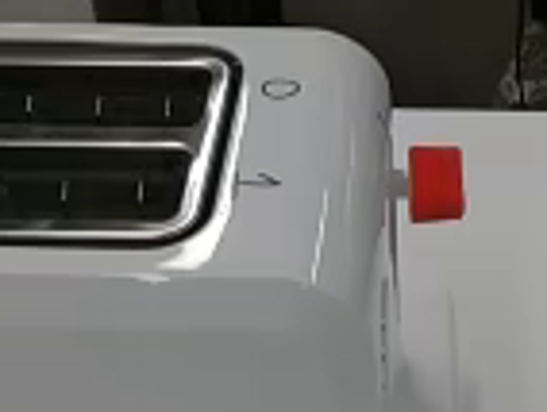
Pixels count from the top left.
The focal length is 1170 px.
Depth-wise, of the spot at (371, 394) and the spot at (36, 117), the nearer is the spot at (371, 394).
The camera depth at the spot at (140, 410) is 36 centimeters.
The camera is separated from the spot at (414, 94) by 218 centimeters.
From the look of it, the spot at (541, 32) is 212 centimeters from the camera.
The spot at (498, 121) appears at a camera distance of 76 centimeters.
The distance separating the spot at (371, 394) and the spot at (36, 90) is roughly 17 centimeters.
The estimated depth of the spot at (36, 90) from the camera is 43 centimeters.
Taking depth into account, the spot at (541, 32) and the spot at (140, 410) are 188 centimeters apart.
